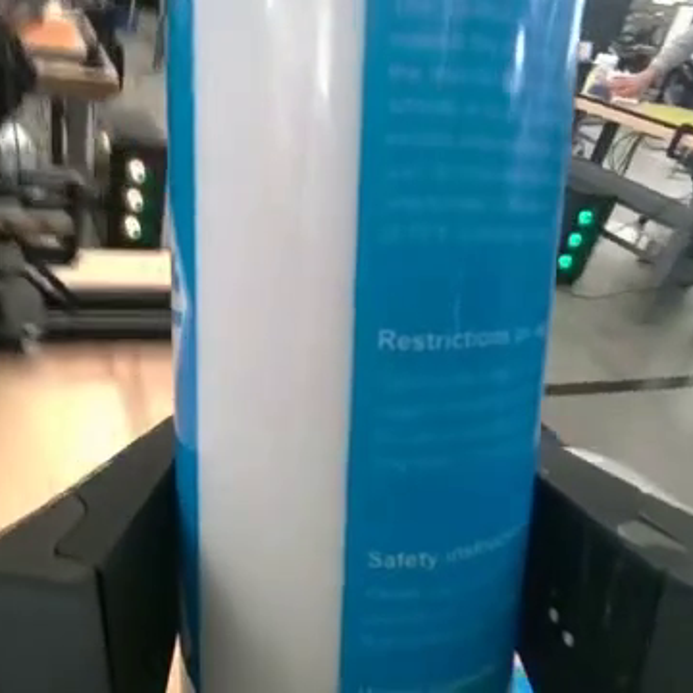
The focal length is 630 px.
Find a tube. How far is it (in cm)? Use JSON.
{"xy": [372, 112], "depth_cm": 5.9}
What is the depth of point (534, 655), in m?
0.075
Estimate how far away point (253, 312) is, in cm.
6.5
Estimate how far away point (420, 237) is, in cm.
6.1
